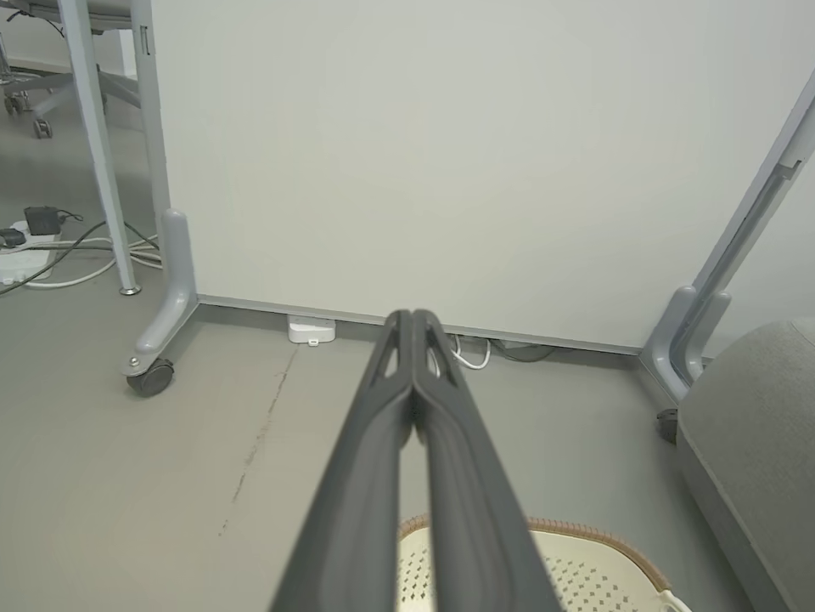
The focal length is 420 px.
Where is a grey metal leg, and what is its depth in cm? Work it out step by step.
Pixel: (180, 298)
Edges: (151, 365), (187, 228)
Span in the image = sqrt((187 - 151)**2 + (365 - 228)**2) = 142 px
Real span ~ 23.7 cm
Depth = focal length * real span / span in the image = 420 * 23.7 / 142 = 70.1 cm
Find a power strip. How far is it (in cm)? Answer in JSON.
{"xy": [18, 266], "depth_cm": 83.7}
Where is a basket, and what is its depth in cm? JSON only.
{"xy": [606, 580], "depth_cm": 43.0}
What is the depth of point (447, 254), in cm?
74.7
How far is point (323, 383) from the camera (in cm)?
74.7
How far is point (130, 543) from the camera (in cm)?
47.6
